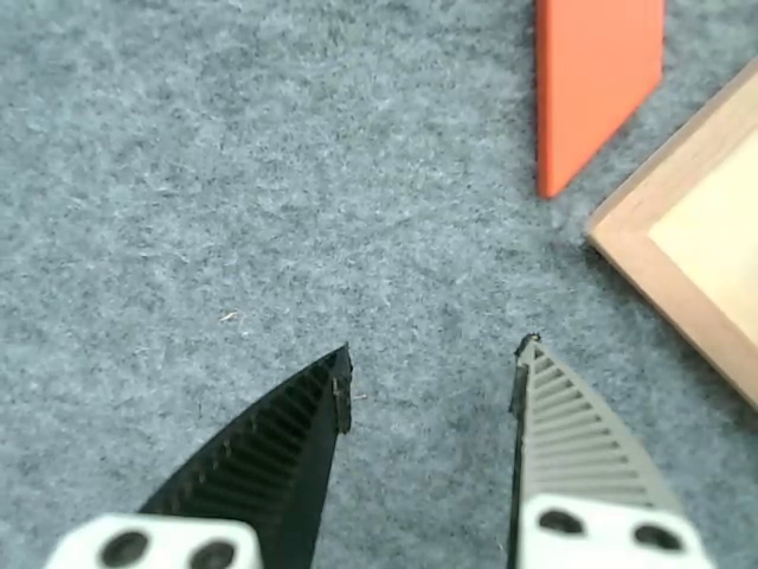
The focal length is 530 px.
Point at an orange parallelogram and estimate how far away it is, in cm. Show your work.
Pixel: (592, 71)
Endpoints: (537, 98), (644, 98)
Size in pixels = 644 − 537 = 107 px
Physical size ≈ 2.3 cm
Depth = focal length × physical size ÷ size in pixels = 530 × 2.3 ÷ 107 = 11.4 cm
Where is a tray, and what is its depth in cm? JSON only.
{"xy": [663, 203], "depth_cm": 12.3}
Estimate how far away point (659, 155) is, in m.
0.13
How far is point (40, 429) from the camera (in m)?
0.15
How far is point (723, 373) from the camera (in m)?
0.13
